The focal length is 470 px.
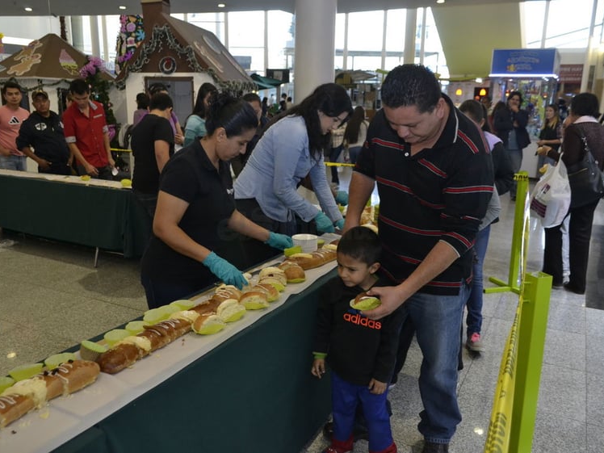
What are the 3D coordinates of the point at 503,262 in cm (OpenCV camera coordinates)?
(211, 37, 497)

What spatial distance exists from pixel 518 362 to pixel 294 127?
58.7 inches

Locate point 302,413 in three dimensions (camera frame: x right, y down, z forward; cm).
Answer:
(0, 80, 201)

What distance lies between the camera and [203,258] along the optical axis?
1.96 metres

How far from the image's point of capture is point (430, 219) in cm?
173

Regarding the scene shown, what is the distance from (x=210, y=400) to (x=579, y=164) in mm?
3790

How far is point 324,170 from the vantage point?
2.91 m

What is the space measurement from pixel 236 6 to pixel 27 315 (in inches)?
360

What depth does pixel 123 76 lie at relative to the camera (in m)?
9.24

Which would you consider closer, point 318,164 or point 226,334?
point 226,334

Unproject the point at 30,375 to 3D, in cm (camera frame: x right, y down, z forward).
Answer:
(-76, 41, 130)

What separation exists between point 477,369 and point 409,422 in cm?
76

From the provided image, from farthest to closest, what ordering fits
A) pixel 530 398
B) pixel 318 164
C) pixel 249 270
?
1. pixel 318 164
2. pixel 249 270
3. pixel 530 398

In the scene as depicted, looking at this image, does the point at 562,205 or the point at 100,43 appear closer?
the point at 562,205

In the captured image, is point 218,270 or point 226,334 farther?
point 218,270

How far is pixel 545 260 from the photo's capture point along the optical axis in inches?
172

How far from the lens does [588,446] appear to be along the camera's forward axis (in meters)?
2.29

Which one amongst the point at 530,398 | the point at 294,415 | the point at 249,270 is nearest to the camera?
the point at 530,398

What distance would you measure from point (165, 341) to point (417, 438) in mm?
1440

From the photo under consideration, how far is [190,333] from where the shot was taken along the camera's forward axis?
5.20 feet

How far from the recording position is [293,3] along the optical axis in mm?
9975

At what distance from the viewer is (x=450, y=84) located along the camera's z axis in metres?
13.6

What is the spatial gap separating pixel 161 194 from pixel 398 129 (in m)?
0.96
